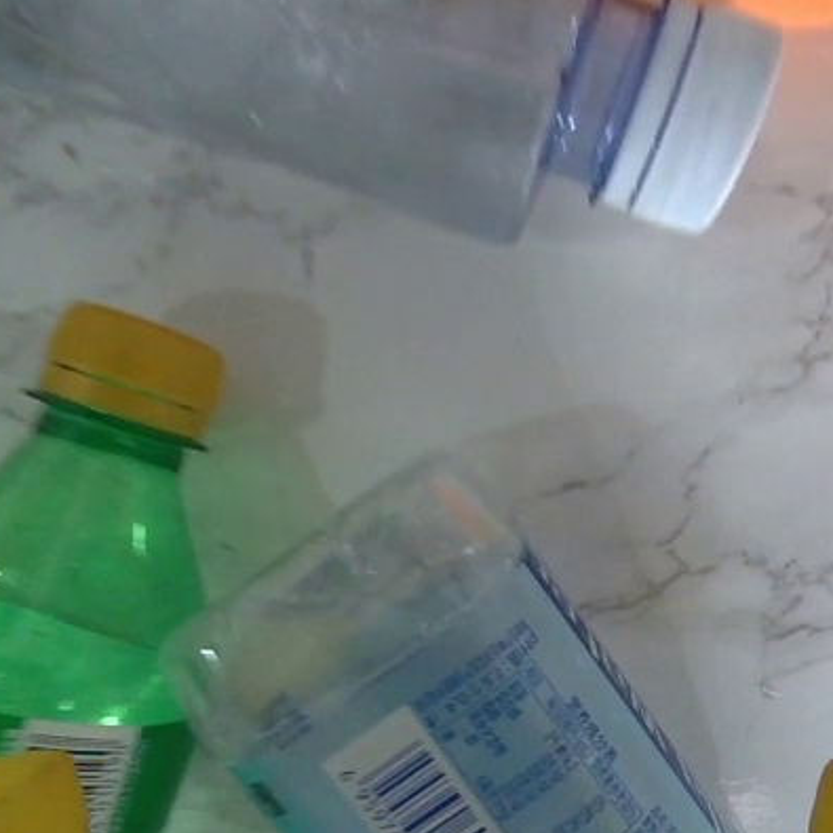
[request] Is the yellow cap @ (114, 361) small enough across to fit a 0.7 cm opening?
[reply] No.
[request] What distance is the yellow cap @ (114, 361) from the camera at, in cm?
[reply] Roughly 14.0 cm.
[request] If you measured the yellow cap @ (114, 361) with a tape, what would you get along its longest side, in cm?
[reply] Maybe 2.9 cm.
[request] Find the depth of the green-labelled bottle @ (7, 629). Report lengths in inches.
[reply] Somewhere near 5.0 in.
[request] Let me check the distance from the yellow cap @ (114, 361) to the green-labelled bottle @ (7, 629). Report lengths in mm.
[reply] Roughly 46 mm in a straight line.
